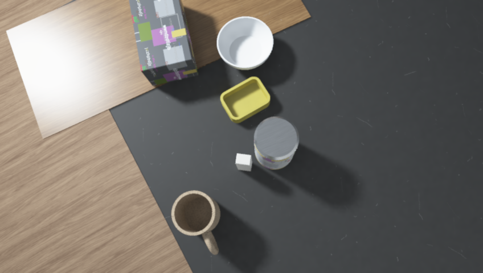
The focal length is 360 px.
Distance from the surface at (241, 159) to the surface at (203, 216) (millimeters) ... 136
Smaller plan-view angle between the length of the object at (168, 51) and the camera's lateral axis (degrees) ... 77
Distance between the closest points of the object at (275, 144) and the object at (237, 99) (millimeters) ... 46
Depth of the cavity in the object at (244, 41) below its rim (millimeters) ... 36
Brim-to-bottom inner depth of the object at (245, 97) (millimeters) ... 20
